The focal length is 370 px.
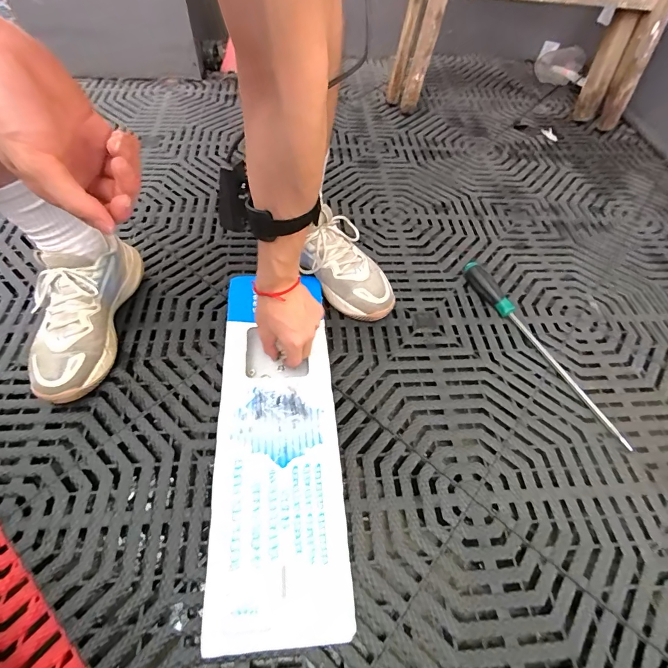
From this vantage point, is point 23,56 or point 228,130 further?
point 228,130

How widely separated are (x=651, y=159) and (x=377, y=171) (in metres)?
0.680

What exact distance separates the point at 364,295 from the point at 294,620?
0.416 meters

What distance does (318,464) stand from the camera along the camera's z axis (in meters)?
0.442

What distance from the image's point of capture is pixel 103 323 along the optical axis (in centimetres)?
51.5

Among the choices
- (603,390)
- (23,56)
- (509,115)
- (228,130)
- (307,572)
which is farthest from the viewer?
(509,115)

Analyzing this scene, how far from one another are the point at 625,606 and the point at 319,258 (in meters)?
0.570

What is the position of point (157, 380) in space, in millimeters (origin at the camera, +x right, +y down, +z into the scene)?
(-256, 67, 522)

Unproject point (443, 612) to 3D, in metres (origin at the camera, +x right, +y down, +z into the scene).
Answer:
(0.117, 0.299, 0.398)

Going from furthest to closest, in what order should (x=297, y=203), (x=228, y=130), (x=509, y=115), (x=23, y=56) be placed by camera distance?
(x=509, y=115), (x=228, y=130), (x=297, y=203), (x=23, y=56)

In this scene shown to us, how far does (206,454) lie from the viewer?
468 mm

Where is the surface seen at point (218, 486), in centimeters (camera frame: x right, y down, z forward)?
(-13.4, 17.6, 41.9)

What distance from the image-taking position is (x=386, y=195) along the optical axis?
81.0 centimetres

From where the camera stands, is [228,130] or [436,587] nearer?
[436,587]

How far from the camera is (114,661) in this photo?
35.0 centimetres

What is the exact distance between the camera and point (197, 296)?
0.618 metres

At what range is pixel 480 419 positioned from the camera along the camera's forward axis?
1.747ft

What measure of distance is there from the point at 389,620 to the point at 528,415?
324 mm

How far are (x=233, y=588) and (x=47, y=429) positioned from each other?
322mm

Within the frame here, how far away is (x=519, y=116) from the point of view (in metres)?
1.028

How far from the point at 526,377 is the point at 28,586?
2.228 feet

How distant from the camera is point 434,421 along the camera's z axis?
0.524 metres

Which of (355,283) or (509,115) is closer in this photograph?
(355,283)
